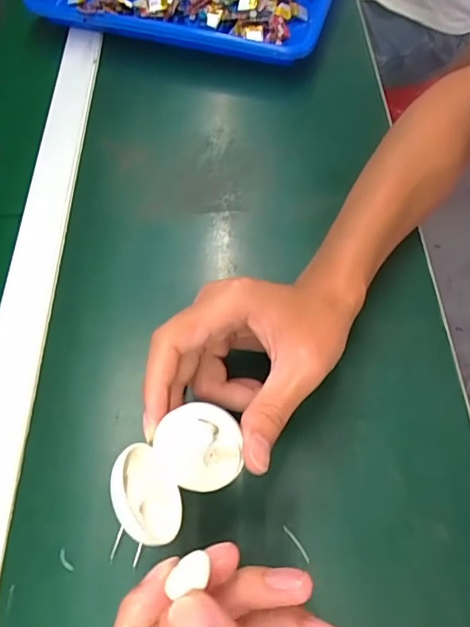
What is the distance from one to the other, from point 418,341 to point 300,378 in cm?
14.4

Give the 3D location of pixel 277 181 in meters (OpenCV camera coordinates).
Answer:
(0.039, -0.122, 0.431)

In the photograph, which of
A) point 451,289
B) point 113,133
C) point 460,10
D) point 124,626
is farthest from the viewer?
point 451,289

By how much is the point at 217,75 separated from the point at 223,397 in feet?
1.235

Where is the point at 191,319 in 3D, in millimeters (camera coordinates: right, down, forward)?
(-24, 2, 253)

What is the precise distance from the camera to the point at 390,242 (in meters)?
0.355

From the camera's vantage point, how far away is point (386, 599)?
0.297 metres

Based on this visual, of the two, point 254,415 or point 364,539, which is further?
point 364,539

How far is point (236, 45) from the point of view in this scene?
464 millimetres

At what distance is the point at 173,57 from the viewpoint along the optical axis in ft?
1.645

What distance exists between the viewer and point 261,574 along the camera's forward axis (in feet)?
0.676

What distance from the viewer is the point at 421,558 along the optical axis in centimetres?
30.3

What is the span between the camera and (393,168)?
36.2cm

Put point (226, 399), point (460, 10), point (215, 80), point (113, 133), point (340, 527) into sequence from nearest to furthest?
point (226, 399) → point (340, 527) → point (113, 133) → point (215, 80) → point (460, 10)

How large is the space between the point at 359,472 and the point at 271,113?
1.154ft

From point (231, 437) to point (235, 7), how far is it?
0.483m

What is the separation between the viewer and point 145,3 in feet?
1.685

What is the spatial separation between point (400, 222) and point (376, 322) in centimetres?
7.7

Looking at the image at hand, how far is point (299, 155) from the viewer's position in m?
0.455

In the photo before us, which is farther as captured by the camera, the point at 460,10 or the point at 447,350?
the point at 460,10

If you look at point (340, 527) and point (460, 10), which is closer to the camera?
point (340, 527)

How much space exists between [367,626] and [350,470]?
0.083 m

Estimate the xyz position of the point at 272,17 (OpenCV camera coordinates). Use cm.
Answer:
(4.2, -32.3, 49.9)
